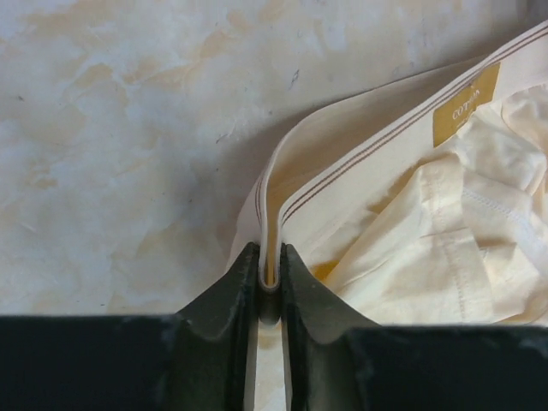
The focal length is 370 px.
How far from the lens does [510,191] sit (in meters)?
0.205

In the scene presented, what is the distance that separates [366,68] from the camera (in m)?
0.191

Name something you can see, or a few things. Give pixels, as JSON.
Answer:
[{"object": "folded band", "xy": [330, 183]}]

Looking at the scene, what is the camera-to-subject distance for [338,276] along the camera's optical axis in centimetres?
18.1

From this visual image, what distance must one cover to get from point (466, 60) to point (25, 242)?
246 millimetres

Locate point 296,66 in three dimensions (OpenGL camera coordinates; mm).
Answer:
(11, 66, -175)

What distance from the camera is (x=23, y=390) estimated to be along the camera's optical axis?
0.031 m

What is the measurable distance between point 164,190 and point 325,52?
0.102 meters

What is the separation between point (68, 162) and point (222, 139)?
0.205 feet

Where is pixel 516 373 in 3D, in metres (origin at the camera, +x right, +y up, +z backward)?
(0.021, -0.015, -0.032)

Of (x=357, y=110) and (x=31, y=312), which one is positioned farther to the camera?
(x=357, y=110)

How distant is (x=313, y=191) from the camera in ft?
0.517

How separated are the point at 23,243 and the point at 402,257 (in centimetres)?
17.1

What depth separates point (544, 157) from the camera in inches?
8.19

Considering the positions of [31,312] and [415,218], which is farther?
[415,218]

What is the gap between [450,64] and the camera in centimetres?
20.9

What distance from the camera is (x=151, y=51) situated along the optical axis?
0.487ft

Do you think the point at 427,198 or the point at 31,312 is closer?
the point at 31,312
